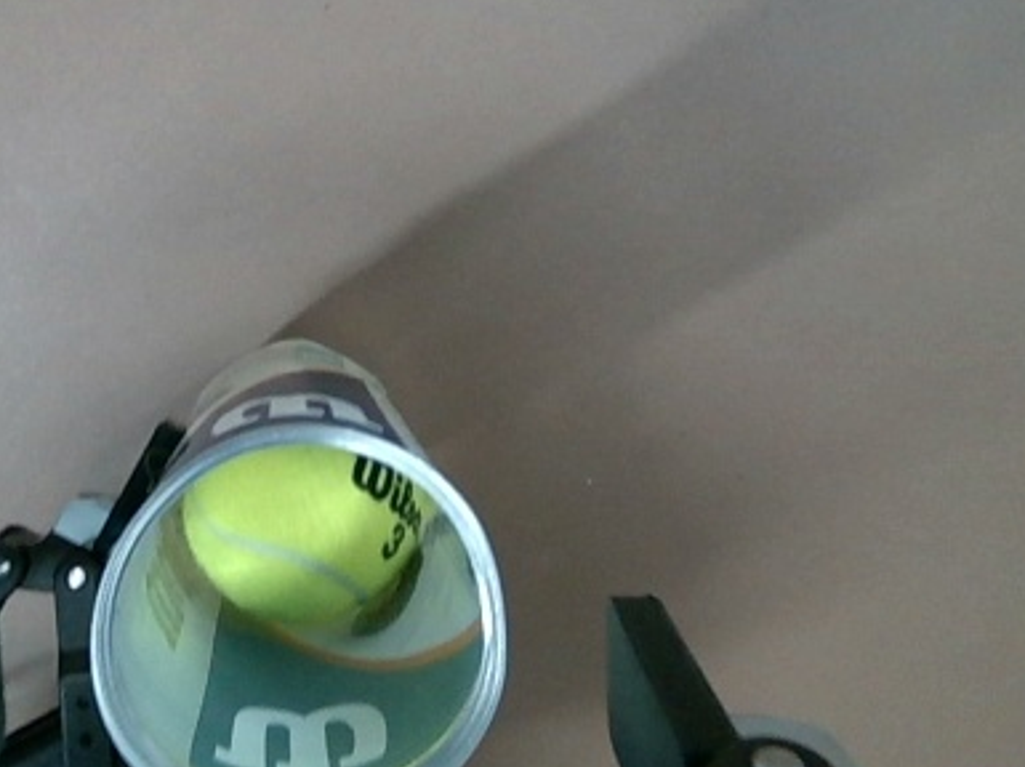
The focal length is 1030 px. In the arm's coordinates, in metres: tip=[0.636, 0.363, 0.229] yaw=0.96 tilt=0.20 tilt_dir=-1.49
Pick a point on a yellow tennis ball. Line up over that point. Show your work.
Yellow tennis ball: at (286, 544)
Going straight down, the gripper lands at: (373, 424)
Offset right in the image ≈ -0.019 m
Offset up in the image ≈ -0.027 m
Image right, in the arm's axes = (cos(yaw), sin(yaw)) = (cos(0.96), sin(0.96)) = (0.574, 0.819)
Image up, in the arm's axes = (-sin(yaw), cos(yaw)) = (-0.819, 0.574)
Move = offset right * image right + offset up * image up = -0.019 * (0.574, 0.819) + (-0.027) * (-0.819, 0.574) = (0.011, -0.031) m
Target = tip + move = (0.636, 0.363) + (0.011, -0.031) = (0.647, 0.332) m
Distance to move = sqrt(0.011^2 + (-0.031)^2) = 0.033 m
Lined up before the move (within 0.02 m)? 0.033 >= 0.02, so no
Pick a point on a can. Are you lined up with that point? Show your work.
Can: at (275, 739)
Going straight down, the gripper lands at: (373, 424)
Offset right in the image ≈ -0.017 m
Offset up in the image ≈ -0.058 m
Image right, in the arm's axes = (cos(yaw), sin(yaw)) = (cos(0.96), sin(0.96)) = (0.574, 0.819)
Image up, in the arm's axes = (-sin(yaw), cos(yaw)) = (-0.819, 0.574)
Move = offset right * image right + offset up * image up = -0.017 * (0.574, 0.819) + (-0.058) * (-0.819, 0.574) = (0.038, -0.047) m
Target = tip + move = (0.636, 0.363) + (0.038, -0.047) = (0.674, 0.316) m
Distance to move = sqrt(0.038^2 + (-0.047)^2) = 0.060 m
Lined up (within 0.02 m)? 0.060 >= 0.02, so no
